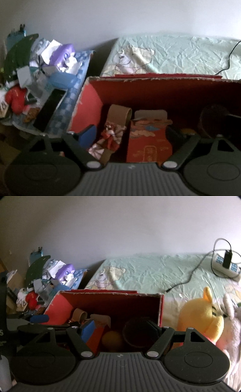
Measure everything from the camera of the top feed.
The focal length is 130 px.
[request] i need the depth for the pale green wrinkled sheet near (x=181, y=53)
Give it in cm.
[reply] Looks like 43.0 centimetres.
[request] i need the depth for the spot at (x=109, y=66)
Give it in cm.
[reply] Looks like 45.9 centimetres.
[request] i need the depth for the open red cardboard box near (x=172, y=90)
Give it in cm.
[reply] Looks like 23.4 centimetres.
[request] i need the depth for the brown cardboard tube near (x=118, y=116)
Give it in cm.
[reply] Looks like 26.4 centimetres.
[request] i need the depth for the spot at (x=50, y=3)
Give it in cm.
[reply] Looks like 44.9 centimetres.
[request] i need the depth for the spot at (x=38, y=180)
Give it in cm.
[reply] Looks like 4.2 centimetres.
